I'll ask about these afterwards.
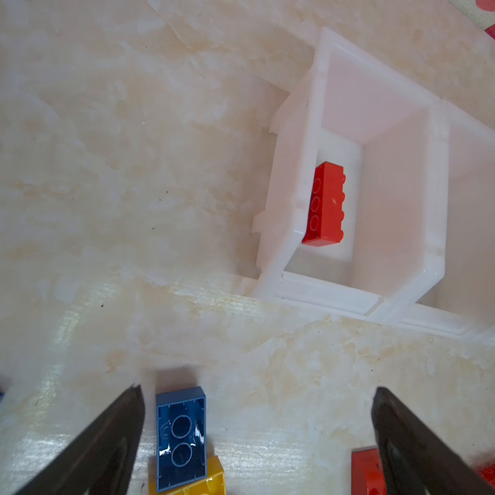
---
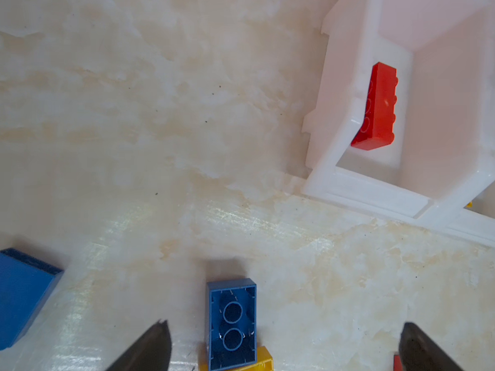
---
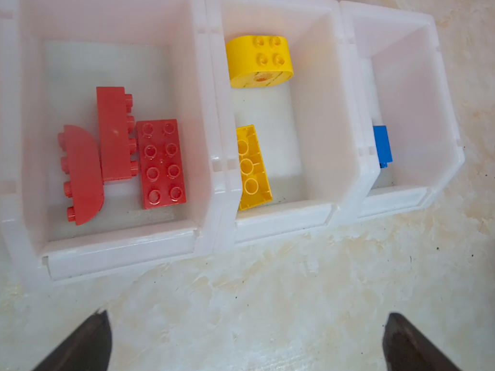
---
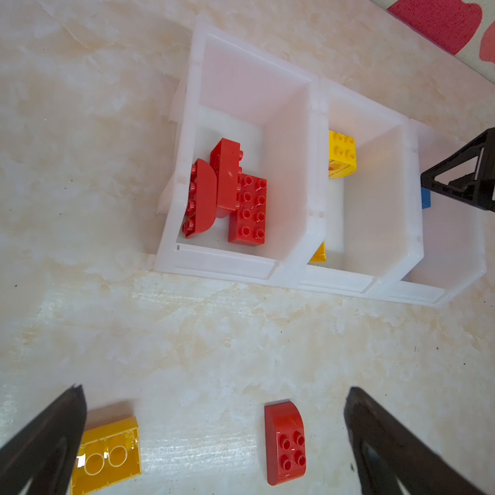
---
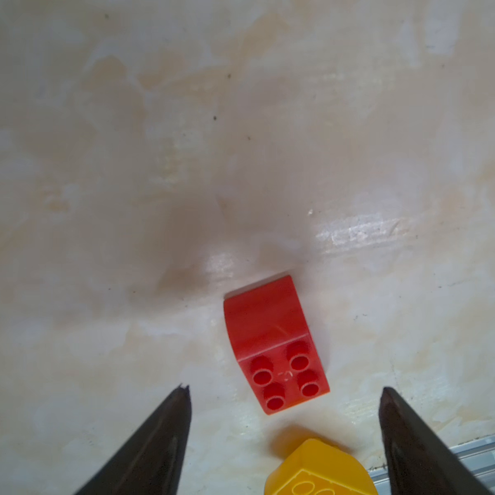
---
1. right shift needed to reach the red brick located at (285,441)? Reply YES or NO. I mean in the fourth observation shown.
YES
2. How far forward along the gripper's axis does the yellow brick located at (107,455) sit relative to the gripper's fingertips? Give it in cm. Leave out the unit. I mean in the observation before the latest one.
5.5
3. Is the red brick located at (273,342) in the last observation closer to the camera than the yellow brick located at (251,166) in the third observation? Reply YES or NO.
YES
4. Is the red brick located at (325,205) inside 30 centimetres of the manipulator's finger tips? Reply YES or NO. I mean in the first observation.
YES
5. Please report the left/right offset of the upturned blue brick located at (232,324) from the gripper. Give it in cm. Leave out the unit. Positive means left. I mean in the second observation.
3.3
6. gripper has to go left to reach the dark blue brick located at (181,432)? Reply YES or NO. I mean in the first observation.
YES
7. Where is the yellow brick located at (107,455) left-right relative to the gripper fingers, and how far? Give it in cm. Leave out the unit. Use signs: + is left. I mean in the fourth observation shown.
7.7
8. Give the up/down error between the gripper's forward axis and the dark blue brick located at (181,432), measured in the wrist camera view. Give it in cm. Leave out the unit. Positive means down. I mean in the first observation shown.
9.8
